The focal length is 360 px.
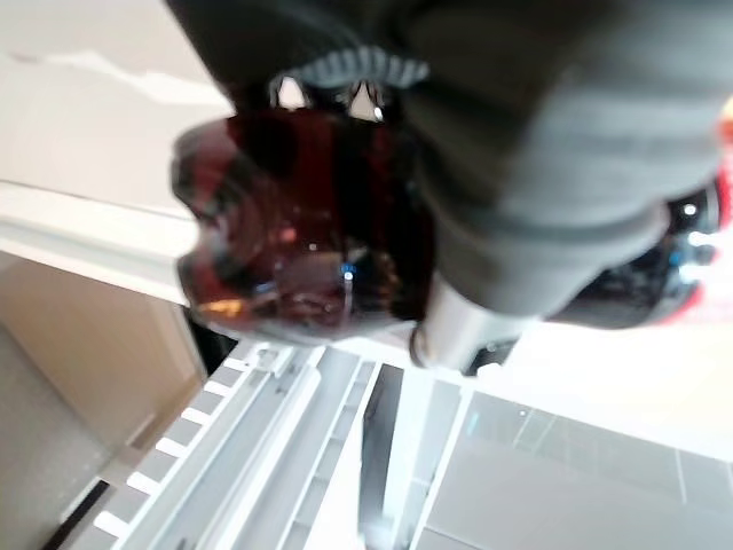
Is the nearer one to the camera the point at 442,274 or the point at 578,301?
the point at 442,274

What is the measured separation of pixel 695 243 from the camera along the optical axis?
87 mm

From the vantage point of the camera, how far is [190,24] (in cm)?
6.4

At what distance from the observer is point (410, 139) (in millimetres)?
87

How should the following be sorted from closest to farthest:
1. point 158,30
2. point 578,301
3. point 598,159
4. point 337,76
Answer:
point 598,159 < point 337,76 < point 578,301 < point 158,30

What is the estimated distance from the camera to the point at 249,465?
0.24 m

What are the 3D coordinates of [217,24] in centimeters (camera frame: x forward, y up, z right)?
(6.3, 4.7, -2.7)

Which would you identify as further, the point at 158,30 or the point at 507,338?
the point at 158,30

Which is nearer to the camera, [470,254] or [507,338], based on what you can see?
[470,254]

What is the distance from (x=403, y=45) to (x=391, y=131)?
34 millimetres

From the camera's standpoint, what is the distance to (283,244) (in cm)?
8.5

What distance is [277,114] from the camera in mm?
89

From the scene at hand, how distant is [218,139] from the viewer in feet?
0.29

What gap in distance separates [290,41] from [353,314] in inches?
2.30

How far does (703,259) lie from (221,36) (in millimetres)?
118

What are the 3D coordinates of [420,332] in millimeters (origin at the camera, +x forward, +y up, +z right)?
(100, -10, 13)

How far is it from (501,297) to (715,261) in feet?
0.21

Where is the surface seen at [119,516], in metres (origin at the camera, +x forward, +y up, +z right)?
(0.226, -0.139, -0.160)

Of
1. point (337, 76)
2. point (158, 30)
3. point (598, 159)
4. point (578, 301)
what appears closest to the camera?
point (598, 159)

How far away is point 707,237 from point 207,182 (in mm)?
120

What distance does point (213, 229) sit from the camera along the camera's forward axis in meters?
0.09

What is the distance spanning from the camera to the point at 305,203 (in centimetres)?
8.6

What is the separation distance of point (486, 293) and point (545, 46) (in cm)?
3.9
